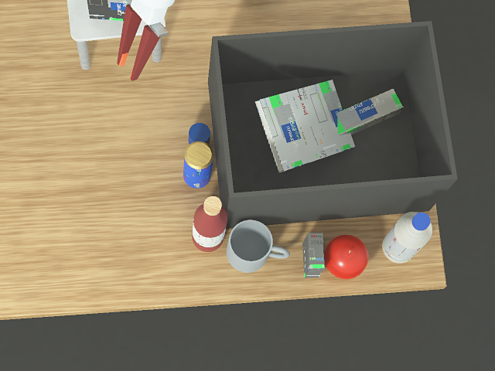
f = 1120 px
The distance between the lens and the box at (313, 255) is 204 cm.
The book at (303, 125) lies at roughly 210 cm from the camera.
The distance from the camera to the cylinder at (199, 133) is 213 cm.
